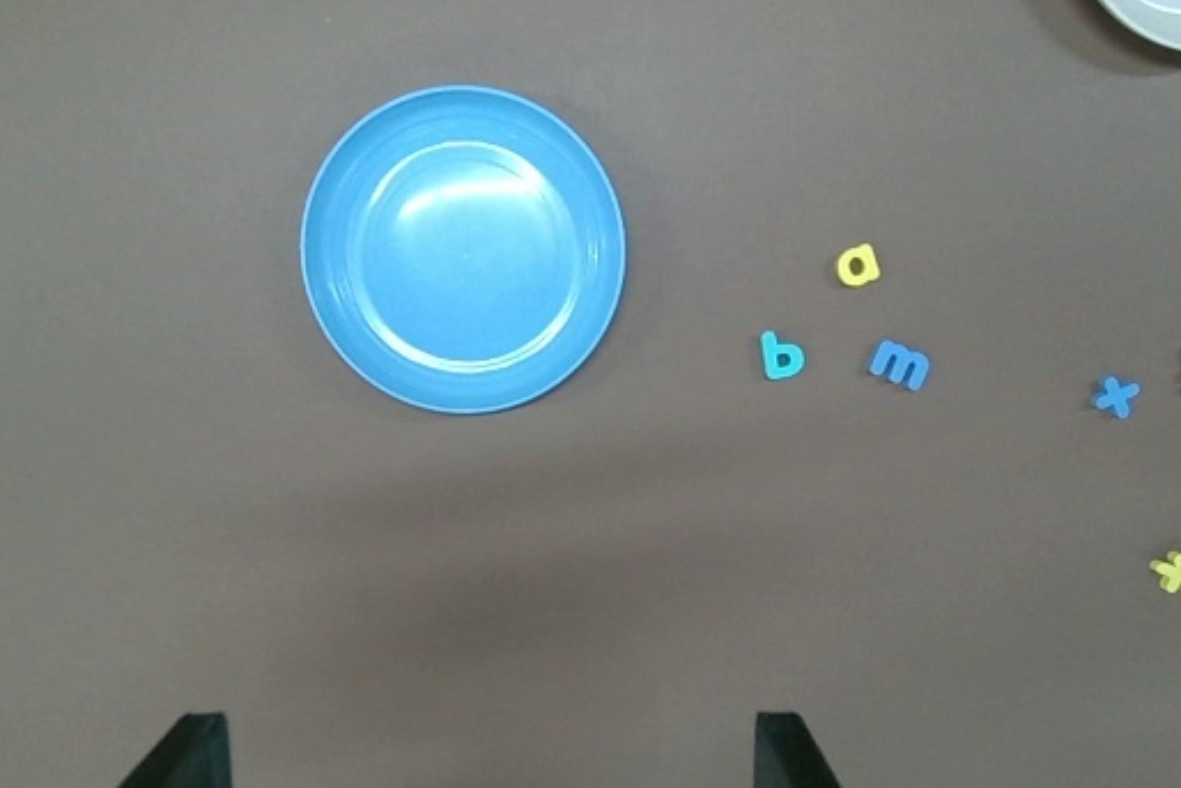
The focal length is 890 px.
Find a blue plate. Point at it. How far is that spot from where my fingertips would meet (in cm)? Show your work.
Where the fingertips would meet: pixel (495, 732), depth ≈ 16.4 cm
Blue plate: pixel (460, 235), depth ≈ 56.0 cm
Forward = object depth − fingertip depth = 56.0 − 16.4 = 39.6 cm
Right of the fingertips ≈ -4.7 cm
Down from the fingertips ≈ -16.3 cm
Total distance = √(forward² + right² + down²) = √(39.6² + (-4.7)² + (-16.3)²) = 43.1 cm
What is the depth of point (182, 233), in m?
0.561
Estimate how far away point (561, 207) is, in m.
0.558
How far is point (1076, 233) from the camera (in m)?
0.576
